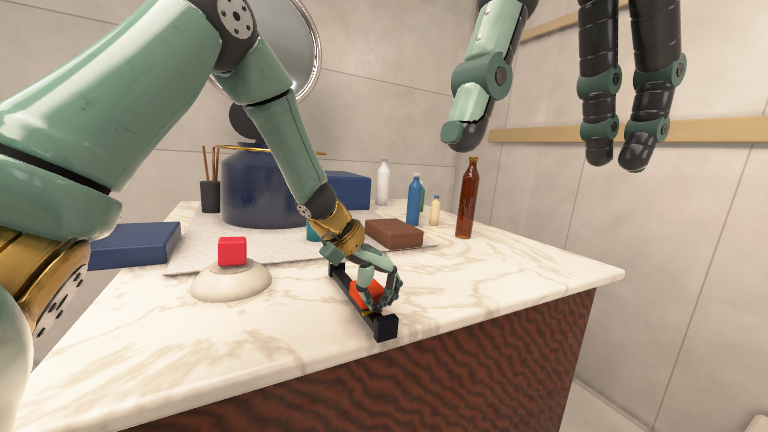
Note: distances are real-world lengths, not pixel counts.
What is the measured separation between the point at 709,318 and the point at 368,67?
7.594 feet

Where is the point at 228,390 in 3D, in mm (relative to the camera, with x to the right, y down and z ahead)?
(-196, 219, 350)

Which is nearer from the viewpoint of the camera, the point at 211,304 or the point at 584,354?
the point at 211,304

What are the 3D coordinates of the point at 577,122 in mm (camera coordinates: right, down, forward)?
(1161, -561, 1671)

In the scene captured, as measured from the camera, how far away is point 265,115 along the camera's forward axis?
0.281m

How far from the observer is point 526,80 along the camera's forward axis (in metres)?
1.949

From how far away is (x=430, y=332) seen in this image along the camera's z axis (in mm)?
499

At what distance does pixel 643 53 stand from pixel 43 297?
308mm

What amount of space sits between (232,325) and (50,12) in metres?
1.894

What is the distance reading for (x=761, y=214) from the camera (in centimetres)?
109.9

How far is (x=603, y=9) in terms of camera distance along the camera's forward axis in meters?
0.118

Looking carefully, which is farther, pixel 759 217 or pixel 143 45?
pixel 759 217

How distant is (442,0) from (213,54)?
8.402 ft

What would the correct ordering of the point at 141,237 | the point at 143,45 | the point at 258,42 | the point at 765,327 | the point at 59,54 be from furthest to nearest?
the point at 59,54, the point at 765,327, the point at 141,237, the point at 258,42, the point at 143,45

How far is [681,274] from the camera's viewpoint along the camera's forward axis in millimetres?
1304

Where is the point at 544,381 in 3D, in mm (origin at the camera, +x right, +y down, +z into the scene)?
(485, 500, 842)

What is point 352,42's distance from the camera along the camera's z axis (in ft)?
6.318

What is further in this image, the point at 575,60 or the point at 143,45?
the point at 575,60

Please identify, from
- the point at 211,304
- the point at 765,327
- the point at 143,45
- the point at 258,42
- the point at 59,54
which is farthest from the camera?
the point at 59,54

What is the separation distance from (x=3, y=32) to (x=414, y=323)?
7.010ft

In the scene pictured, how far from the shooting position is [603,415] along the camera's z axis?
148.6 centimetres

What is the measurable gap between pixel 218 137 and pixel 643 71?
1968mm

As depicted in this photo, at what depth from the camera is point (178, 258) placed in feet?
2.156
